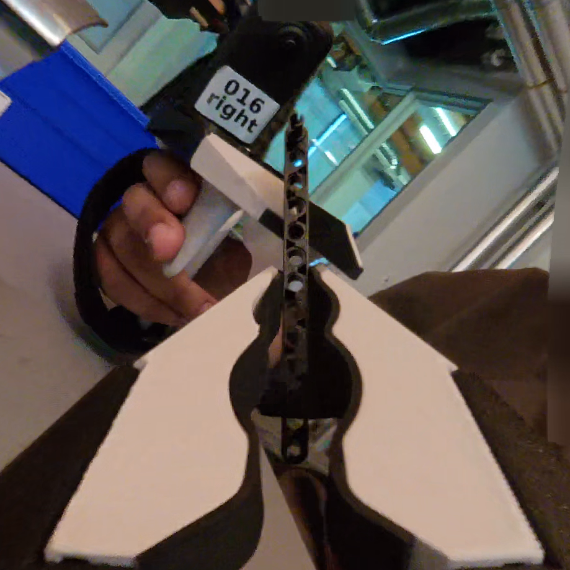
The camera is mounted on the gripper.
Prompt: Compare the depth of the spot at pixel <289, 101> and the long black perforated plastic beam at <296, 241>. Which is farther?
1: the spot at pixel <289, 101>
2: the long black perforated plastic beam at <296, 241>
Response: 1: the spot at pixel <289, 101>

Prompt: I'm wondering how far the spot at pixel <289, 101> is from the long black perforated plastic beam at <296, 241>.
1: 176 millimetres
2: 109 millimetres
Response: 1: 176 millimetres

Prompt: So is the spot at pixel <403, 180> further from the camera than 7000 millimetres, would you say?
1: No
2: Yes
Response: 1: No

